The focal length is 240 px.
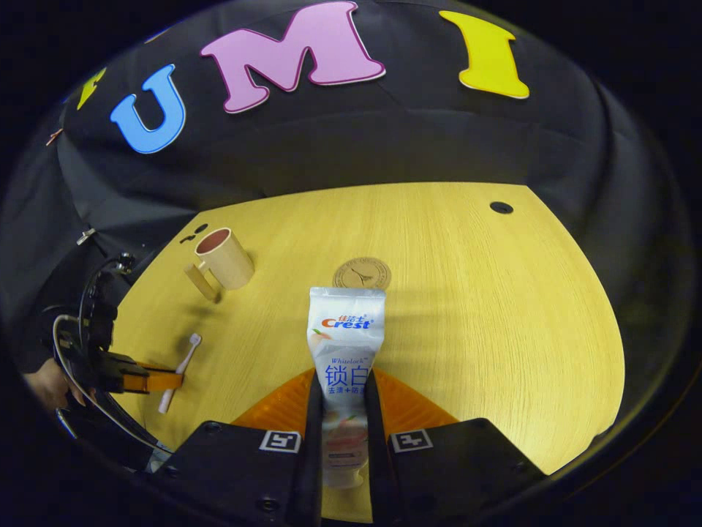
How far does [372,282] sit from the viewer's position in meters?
0.356

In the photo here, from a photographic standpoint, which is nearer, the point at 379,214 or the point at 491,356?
the point at 491,356

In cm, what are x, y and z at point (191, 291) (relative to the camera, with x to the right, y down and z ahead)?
(-33.8, 6.6, 41.7)

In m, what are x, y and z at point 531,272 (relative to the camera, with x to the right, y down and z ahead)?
(0.296, 0.014, 0.301)

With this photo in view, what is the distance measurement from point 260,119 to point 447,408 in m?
0.682

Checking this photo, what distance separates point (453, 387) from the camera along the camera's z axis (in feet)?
0.680

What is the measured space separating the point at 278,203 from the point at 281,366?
0.540 m

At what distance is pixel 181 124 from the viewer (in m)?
0.397

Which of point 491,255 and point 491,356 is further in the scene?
point 491,255

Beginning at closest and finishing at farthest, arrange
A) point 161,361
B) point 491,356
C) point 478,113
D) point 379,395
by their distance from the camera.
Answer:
1. point 379,395
2. point 491,356
3. point 161,361
4. point 478,113

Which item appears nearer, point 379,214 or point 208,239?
point 208,239

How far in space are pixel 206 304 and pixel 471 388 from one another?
45.2 cm

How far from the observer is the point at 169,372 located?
0.238 m

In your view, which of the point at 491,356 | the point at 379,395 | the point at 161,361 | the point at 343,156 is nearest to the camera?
the point at 379,395

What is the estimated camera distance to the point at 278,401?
0.096 m

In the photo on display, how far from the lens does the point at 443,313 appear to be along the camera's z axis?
0.287 meters

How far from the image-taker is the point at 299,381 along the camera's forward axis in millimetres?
122

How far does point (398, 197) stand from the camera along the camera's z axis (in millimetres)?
553

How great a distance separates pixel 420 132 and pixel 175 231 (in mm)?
949

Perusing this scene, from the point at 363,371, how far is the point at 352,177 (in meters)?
0.578

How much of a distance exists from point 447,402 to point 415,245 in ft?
0.962

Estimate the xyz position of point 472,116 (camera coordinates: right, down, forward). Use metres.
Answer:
(0.274, -0.371, 0.373)

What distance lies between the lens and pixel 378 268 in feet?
1.245
